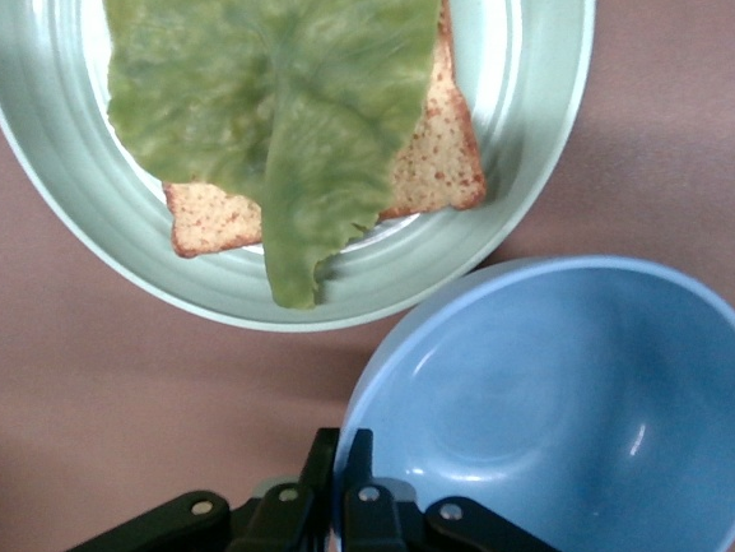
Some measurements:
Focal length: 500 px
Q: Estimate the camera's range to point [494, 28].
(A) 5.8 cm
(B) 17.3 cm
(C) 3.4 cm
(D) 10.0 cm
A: (B) 17.3 cm
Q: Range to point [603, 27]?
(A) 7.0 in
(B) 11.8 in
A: (A) 7.0 in
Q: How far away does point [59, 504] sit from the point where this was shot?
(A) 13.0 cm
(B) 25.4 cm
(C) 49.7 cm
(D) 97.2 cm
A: (B) 25.4 cm
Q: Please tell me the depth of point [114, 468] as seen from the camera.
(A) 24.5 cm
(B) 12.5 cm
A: (A) 24.5 cm
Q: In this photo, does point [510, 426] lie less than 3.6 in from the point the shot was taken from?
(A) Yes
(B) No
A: (B) No
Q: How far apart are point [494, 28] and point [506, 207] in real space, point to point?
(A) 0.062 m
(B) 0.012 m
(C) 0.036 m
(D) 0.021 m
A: (A) 0.062 m
